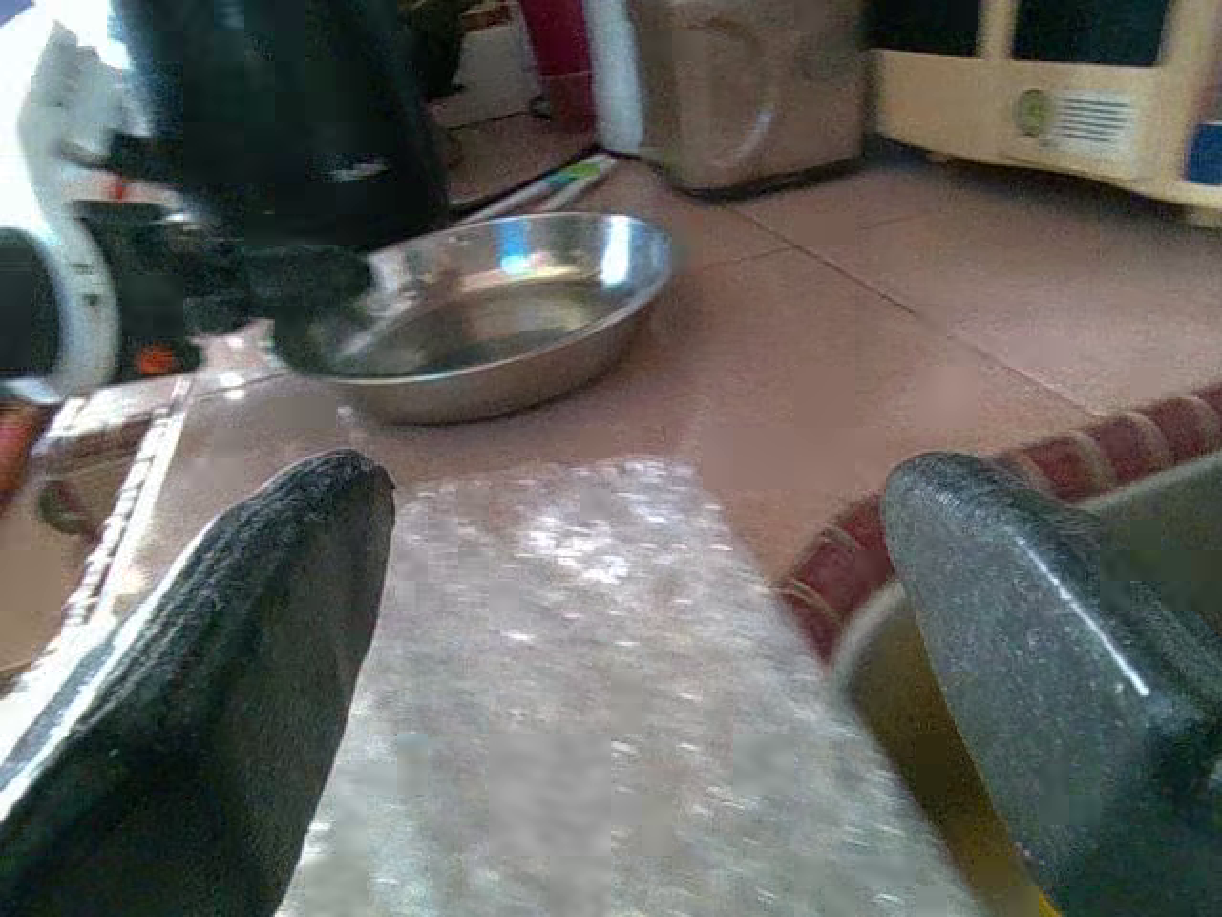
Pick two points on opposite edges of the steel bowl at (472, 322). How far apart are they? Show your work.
True span ≈ 14.6 cm
Endpoints: (298, 370), (670, 268)
Apparent span = √((670 - 298)² + (370 - 268)²) = 386 px
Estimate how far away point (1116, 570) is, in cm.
6.5
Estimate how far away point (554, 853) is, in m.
0.101
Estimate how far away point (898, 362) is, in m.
0.263
